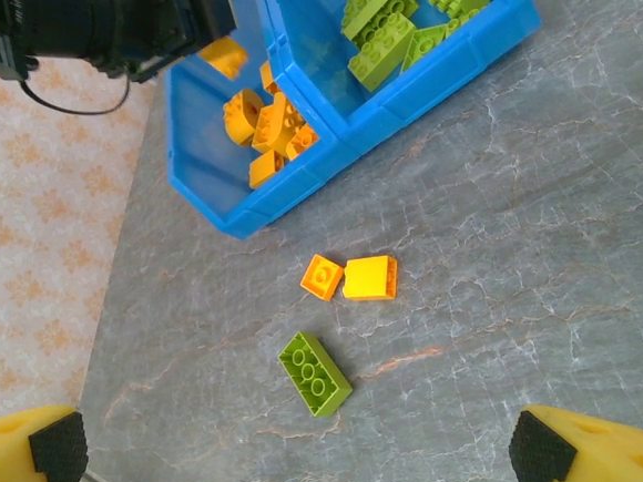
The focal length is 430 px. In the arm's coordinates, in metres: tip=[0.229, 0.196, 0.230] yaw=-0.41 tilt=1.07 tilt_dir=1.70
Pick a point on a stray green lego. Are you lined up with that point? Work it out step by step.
Stray green lego: at (420, 43)
Where the gripper would land if lowered straight down: (566, 435)
Offset right in the picture: about -0.037 m
Offset up in the picture: about 0.308 m
Picture right, in the arm's axes = (cos(yaw), sin(yaw)) = (cos(-0.41), sin(-0.41)) = (0.917, -0.399)
Picture up, in the arm's axes = (-sin(yaw), cos(yaw)) = (0.399, 0.917)
Move = offset right * picture right + offset up * picture up = -0.037 * (0.917, -0.399) + 0.308 * (0.399, 0.917) = (0.089, 0.297) m
Goal = tip + move = (0.229, 0.196) + (0.089, 0.297) = (0.318, 0.493) m
Length of the move = sqrt(0.089^2 + 0.297^2) = 0.310 m
Lined up (within 0.02 m)? 0.310 >= 0.02, so no
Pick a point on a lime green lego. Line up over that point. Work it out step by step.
Lime green lego: at (322, 385)
Where the gripper would land if lowered straight down: (566, 435)
Offset right in the picture: about -0.161 m
Offset up in the picture: about 0.040 m
Picture right, in the arm's axes = (cos(yaw), sin(yaw)) = (cos(-0.41), sin(-0.41)) = (0.917, -0.399)
Picture up, in the arm's axes = (-sin(yaw), cos(yaw)) = (0.399, 0.917)
Move = offset right * picture right + offset up * picture up = -0.161 * (0.917, -0.399) + 0.040 * (0.399, 0.917) = (-0.132, 0.101) m
Goal = tip + move = (0.229, 0.196) + (-0.132, 0.101) = (0.097, 0.297) m
Length of the move = sqrt((-0.132)^2 + 0.101^2) = 0.166 m
Lined up before moving (within 0.02 m)? 0.166 >= 0.02, so no
